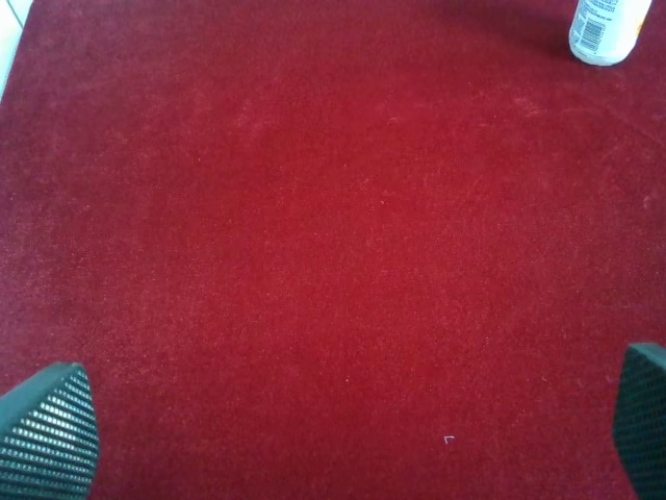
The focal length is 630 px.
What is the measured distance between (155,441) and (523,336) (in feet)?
0.726

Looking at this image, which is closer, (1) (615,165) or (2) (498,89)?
(1) (615,165)

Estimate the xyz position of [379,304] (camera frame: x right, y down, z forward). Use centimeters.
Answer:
(2.7, 3.3, 39.8)

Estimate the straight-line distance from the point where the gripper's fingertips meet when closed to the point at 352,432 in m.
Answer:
0.245

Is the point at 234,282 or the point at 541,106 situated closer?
the point at 234,282

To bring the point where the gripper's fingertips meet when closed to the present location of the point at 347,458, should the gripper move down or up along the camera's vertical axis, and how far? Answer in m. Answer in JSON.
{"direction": "down", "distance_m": 0.085}

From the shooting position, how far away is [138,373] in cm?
38.0

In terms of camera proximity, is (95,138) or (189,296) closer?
(189,296)

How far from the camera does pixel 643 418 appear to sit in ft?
0.363

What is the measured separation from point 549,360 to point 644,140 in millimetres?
195

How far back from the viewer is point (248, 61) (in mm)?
526

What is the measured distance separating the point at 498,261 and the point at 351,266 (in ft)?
0.313

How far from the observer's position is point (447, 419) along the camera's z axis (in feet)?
1.169

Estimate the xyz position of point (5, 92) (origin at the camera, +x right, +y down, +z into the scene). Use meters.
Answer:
(-0.267, -0.129, 0.519)

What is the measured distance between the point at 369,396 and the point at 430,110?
23.2 centimetres

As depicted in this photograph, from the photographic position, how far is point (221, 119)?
0.492m

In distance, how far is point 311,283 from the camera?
16.06 inches

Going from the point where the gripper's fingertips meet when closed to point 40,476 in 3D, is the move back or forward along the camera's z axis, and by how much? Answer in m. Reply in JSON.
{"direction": "back", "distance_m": 0.021}

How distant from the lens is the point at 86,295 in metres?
0.411

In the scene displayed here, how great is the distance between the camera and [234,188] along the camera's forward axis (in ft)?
1.489

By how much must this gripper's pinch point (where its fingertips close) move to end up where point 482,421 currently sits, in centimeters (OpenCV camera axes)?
(7.7, 6.6, 23.5)

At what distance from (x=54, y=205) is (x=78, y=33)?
188 mm

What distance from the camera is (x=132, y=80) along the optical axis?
519mm

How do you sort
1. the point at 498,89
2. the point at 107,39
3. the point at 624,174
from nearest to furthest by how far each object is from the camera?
the point at 624,174 → the point at 498,89 → the point at 107,39

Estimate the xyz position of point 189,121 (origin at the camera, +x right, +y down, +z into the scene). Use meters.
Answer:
(-0.113, -0.100, 0.492)

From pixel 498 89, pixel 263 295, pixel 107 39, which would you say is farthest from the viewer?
pixel 107 39

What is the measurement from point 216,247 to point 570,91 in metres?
0.294
